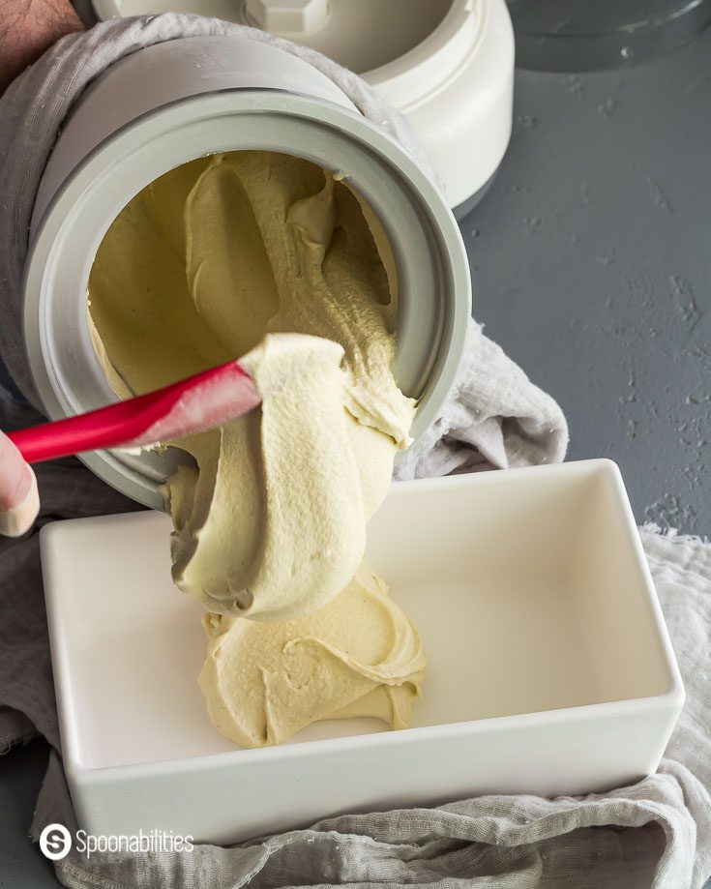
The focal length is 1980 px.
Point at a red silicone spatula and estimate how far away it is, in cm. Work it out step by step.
Pixel: (147, 417)
Endpoints: (19, 450), (255, 388)
Size in pixels = sqrt((255 - 19)**2 + (450 - 388)**2) = 244 px
Physical size ~ 8.2 cm
Distance from the camera = focal length * physical size / size in pixels = 1980 * 8.2 / 244 = 66.5 cm
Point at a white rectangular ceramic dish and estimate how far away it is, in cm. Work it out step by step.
Pixel: (477, 615)
Endpoints: (61, 707), (661, 625)
Size in pixels = sqrt((661 - 61)**2 + (707 - 625)**2) = 606 px
Physical size ~ 24.0 cm
Distance from the camera = focal length * physical size / size in pixels = 1980 * 24.0 / 606 = 78.4 cm
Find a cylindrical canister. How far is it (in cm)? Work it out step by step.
Pixel: (210, 122)
Endpoints: (36, 215), (446, 203)
Size in pixels = sqrt((446 - 36)**2 + (215 - 203)**2) = 410 px
Physical size ~ 15.1 cm
Distance from the camera = focal length * physical size / size in pixels = 1980 * 15.1 / 410 = 72.9 cm
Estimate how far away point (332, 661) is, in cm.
76.7
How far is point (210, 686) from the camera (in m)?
0.768
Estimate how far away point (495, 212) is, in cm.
100.7
